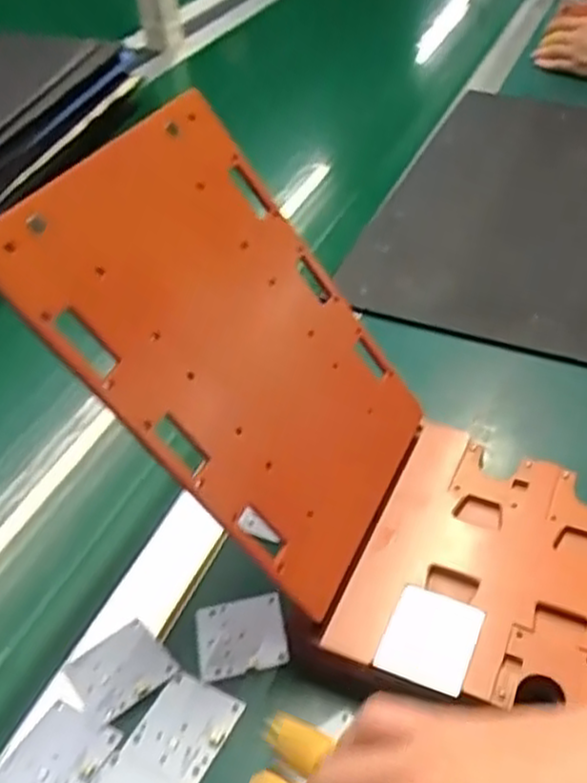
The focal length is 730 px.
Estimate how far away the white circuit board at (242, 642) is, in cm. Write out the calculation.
Edge pixels: (197, 650), (285, 631)
Actual size ≈ 5.1 cm
Apparent size = √((285 − 197)² + (650 − 631)²) = 90 px
Distance from the camera = focal length × actual size ÷ apparent size = 730 × 5.1 ÷ 90 = 41.4 cm
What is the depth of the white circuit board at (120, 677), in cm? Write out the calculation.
Edge pixels: (83, 708), (167, 649)
Actual size ≈ 5.6 cm
Apparent size = √((167 − 83)² + (708 − 649)²) = 103 px
Distance from the camera = focal length × actual size ÷ apparent size = 730 × 5.6 ÷ 103 = 39.7 cm
